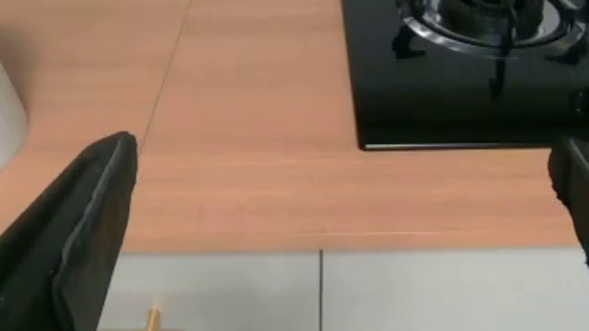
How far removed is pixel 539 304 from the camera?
533 mm

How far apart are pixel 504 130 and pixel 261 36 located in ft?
0.97

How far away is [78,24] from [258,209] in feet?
1.27

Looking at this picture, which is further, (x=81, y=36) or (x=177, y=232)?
(x=81, y=36)

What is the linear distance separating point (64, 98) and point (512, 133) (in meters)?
0.45

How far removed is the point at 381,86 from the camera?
1.852 ft

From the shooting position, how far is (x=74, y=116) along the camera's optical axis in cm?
54.5

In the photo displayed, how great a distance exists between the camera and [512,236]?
0.44 m

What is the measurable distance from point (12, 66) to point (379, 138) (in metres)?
0.41

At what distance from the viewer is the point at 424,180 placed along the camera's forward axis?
1.548ft

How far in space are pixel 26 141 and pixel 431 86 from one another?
1.314ft

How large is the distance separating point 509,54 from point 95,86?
451mm

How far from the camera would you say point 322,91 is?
0.56m

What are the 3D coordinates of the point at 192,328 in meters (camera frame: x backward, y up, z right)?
(-0.558, -0.166, -0.103)

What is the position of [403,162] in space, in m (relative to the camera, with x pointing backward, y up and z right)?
(-0.487, 0.003, 0.097)

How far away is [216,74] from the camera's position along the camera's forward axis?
59.0 cm

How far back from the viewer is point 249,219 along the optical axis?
443 mm

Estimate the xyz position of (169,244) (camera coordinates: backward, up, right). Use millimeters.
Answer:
(-433, -62, -98)

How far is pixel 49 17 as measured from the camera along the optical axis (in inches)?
27.28

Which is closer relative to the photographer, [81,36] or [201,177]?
[201,177]
